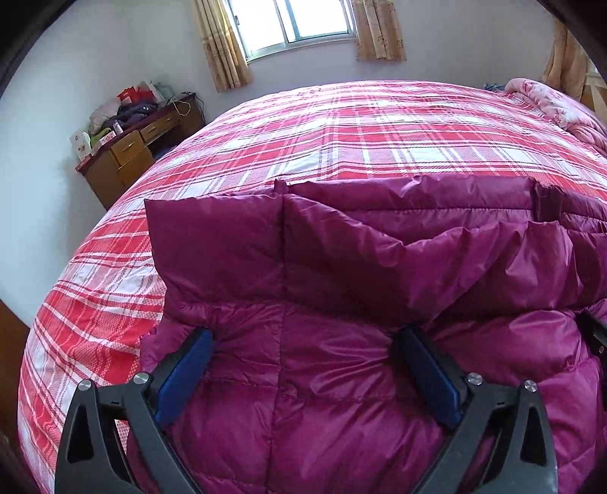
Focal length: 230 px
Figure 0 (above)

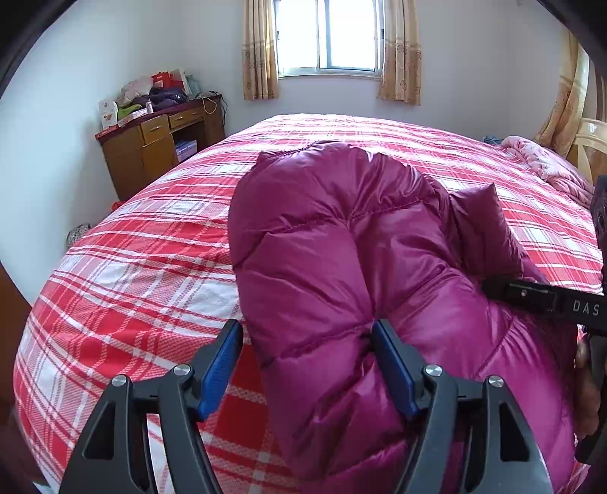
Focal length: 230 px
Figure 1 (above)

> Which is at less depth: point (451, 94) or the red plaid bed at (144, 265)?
The closer one is the red plaid bed at (144, 265).
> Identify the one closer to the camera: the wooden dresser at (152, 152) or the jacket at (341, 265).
It's the jacket.
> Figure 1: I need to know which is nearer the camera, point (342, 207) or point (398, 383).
Point (398, 383) sits closer.
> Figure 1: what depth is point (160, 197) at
It's about 33.0 centimetres away.
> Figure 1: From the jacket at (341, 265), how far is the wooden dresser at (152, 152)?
About 168.2 centimetres.
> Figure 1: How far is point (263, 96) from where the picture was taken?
Its depth is about 165.9 centimetres.
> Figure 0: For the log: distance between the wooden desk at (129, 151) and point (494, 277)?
approx 180.2 centimetres
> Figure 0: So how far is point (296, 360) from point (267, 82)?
roughly 211.5 centimetres
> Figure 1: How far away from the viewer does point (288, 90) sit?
167.6 centimetres, roughly.
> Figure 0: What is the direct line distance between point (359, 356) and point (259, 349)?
The distance is about 4.4 centimetres.
